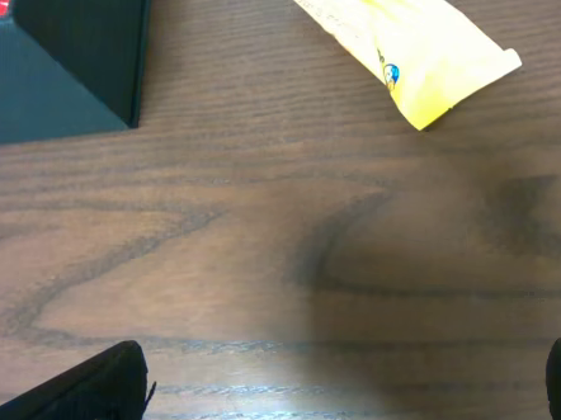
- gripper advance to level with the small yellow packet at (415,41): 13 centimetres
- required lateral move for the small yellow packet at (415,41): right
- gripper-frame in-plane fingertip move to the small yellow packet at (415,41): 3 centimetres right, 7 centimetres up
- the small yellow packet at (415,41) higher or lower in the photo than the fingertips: higher
